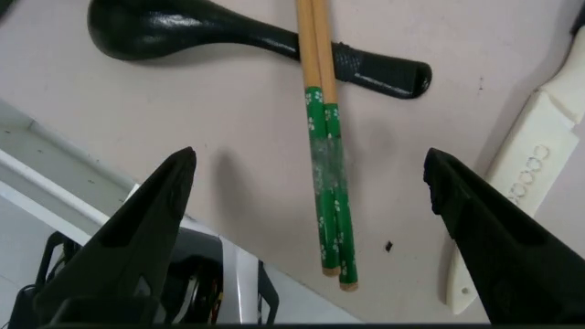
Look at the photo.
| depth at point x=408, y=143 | 16.0 centimeters. |
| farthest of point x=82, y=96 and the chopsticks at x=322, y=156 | Point x=82, y=96. |
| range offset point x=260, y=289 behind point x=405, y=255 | 57.0 centimeters. |
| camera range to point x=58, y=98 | 15.5 centimeters. |
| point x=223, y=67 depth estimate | 15.7 centimeters. |
